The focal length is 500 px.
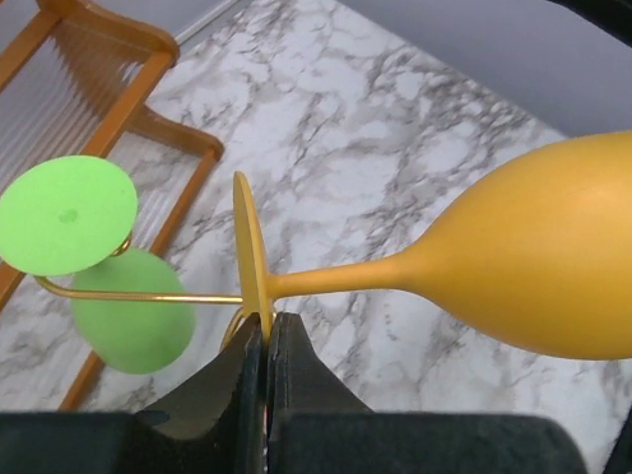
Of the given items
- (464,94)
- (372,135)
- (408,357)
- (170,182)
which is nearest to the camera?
(408,357)

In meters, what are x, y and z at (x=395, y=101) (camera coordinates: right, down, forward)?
(0.110, -0.187, 0.707)

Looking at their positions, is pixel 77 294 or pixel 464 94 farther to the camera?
pixel 464 94

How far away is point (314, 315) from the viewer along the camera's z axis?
547 millimetres

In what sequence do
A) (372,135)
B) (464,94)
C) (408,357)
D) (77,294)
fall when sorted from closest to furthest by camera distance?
(77,294), (408,357), (372,135), (464,94)

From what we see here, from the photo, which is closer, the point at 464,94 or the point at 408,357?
the point at 408,357

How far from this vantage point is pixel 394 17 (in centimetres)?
78.6

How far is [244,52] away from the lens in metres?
0.719

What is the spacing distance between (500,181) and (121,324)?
0.833 feet

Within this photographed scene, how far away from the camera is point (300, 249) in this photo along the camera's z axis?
584 mm

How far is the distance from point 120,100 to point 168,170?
0.161 m

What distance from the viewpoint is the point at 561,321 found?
0.156 m

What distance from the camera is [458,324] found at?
0.563 m

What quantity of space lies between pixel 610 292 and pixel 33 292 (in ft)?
1.774

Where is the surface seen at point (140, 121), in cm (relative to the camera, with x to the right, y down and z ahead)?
(-21.3, -13.9, 60.4)

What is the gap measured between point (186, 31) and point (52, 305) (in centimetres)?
43.6

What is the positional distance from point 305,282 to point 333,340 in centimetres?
39.0

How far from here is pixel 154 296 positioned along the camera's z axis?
242 millimetres

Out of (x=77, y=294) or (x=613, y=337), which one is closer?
(x=613, y=337)

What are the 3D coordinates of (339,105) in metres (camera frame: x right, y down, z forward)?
(0.032, -0.179, 0.693)

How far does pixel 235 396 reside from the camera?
0.270 ft

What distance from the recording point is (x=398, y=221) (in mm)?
617

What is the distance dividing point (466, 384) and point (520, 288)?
414 millimetres
